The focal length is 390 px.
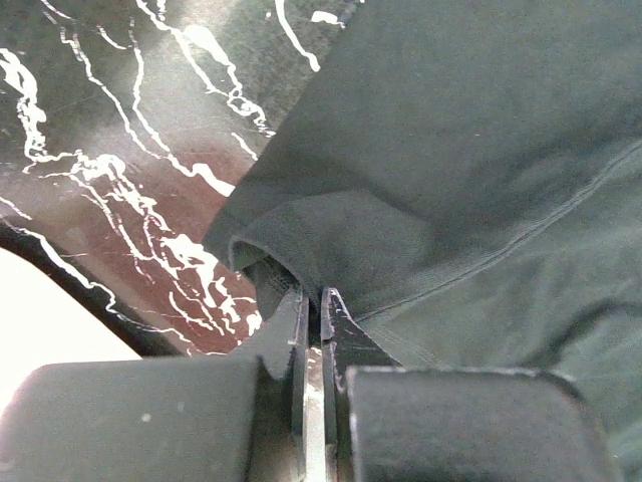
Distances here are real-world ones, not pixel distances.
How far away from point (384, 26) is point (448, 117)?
0.05 meters

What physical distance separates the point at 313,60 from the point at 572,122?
0.13 meters

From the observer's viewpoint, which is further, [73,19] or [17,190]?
[17,190]

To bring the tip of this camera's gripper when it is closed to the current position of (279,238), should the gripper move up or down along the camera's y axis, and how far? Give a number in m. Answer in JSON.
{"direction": "up", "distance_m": 0.022}

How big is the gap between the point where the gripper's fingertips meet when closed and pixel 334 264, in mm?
55

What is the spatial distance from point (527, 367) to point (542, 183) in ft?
0.39

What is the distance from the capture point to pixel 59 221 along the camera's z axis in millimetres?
275

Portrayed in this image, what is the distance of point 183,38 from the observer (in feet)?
0.68

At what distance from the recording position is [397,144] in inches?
8.12

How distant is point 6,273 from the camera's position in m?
0.28

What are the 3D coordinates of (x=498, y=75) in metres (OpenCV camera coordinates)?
(0.083, -0.080, 0.183)

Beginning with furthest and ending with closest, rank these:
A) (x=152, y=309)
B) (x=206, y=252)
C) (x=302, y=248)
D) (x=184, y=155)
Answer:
(x=152, y=309) > (x=206, y=252) > (x=184, y=155) > (x=302, y=248)

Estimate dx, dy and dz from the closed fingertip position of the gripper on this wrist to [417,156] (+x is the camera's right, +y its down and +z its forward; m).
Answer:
(0.052, -0.066, 0.057)

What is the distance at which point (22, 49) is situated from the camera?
22.7 centimetres

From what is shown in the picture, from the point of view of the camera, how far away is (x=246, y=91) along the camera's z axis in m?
0.21

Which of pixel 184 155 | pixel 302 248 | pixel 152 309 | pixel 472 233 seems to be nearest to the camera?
pixel 302 248

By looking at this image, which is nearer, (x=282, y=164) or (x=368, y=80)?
(x=368, y=80)

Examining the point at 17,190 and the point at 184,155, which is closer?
the point at 184,155

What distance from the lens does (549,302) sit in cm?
22.3

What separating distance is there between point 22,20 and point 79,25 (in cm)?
3.6

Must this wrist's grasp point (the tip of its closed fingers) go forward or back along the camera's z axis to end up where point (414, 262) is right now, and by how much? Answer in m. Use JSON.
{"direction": "forward", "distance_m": 0.061}

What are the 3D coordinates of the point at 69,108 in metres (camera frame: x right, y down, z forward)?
(-0.155, -0.083, 0.237)

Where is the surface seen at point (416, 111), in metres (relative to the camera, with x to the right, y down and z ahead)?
(0.048, -0.067, 0.197)

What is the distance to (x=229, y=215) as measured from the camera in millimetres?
245

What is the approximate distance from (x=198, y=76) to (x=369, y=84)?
0.10 metres

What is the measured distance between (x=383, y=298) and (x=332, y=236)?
4.3 cm

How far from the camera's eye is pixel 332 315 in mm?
114
